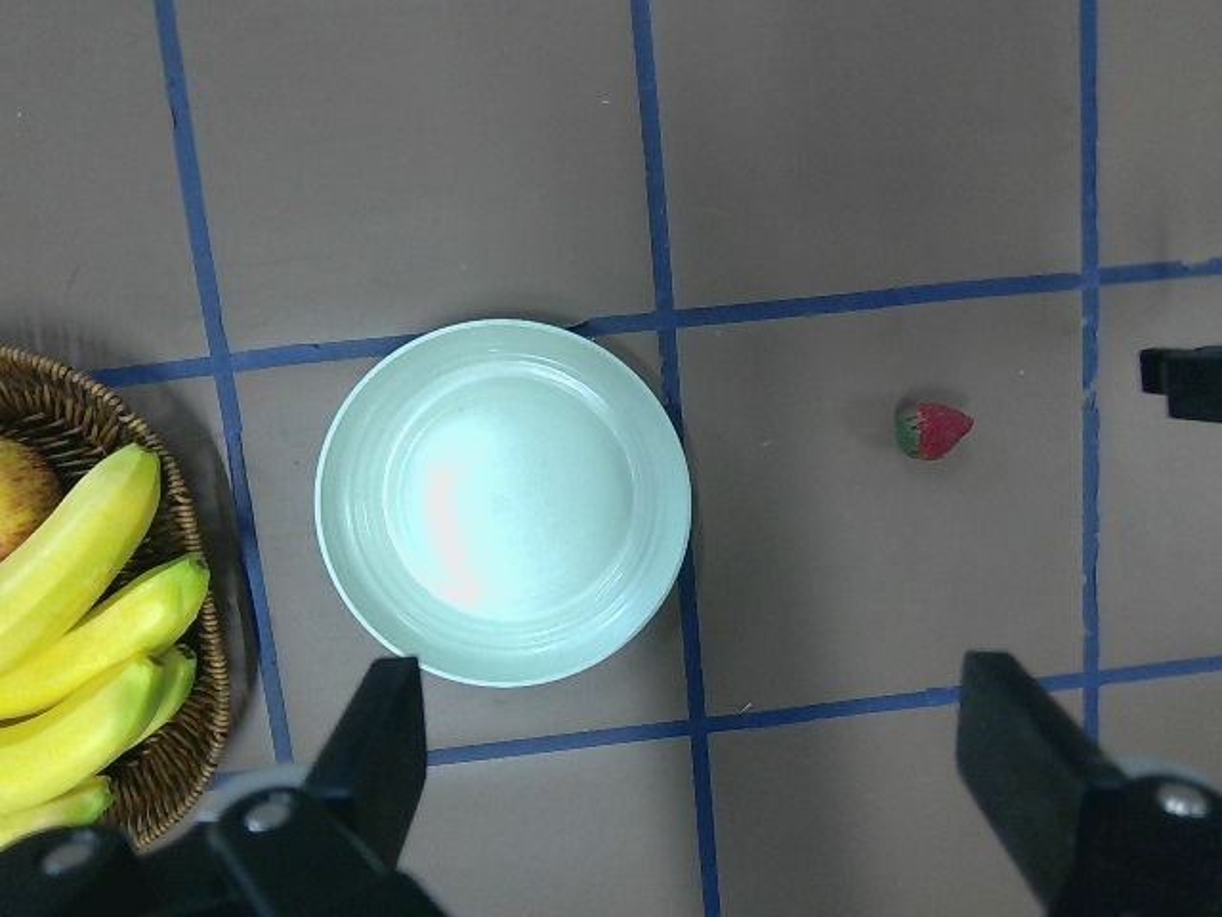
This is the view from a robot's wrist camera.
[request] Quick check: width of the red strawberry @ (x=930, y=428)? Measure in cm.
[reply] 3.6 cm
